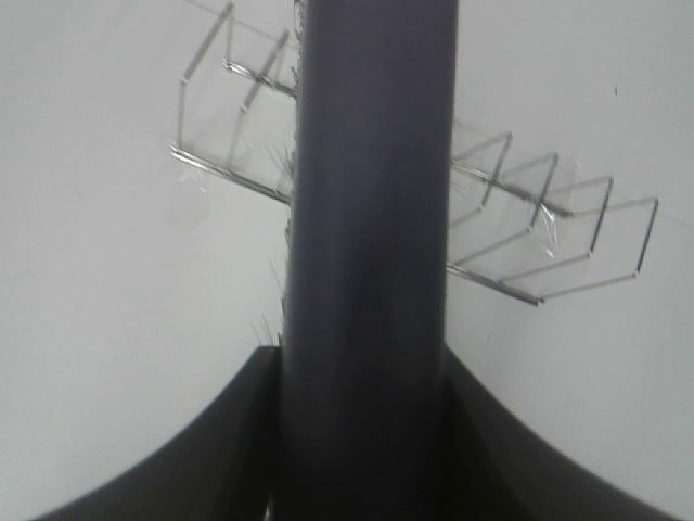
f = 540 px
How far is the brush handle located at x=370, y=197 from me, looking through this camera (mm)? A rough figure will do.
95 mm
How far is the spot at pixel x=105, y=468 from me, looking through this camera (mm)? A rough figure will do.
334 mm
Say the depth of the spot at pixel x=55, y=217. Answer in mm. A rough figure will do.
355 mm
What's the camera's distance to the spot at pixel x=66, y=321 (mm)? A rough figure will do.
345 mm
